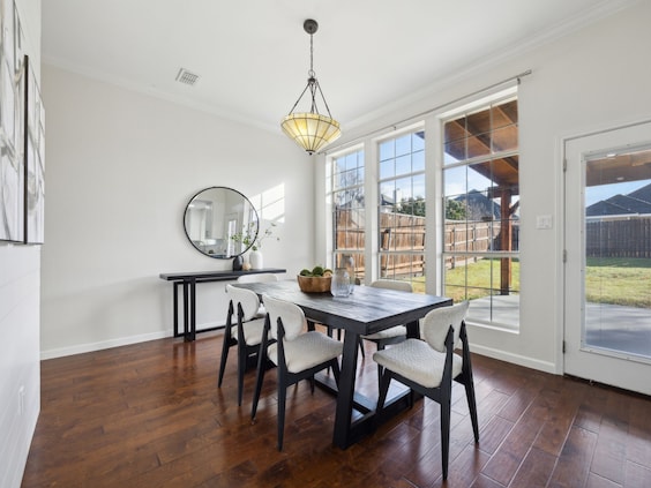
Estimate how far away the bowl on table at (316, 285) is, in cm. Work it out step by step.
Endpoints: (297, 283), (331, 284)
Physical size ≈ 28.2 cm
Apparent size = √((331 - 297)² + (284 - 283)²) = 34 px
Focal length ≈ 300 px
Distance from the camera = focal length · physical size / apparent size = 300 · 28.2 / 34 = 248.8 cm
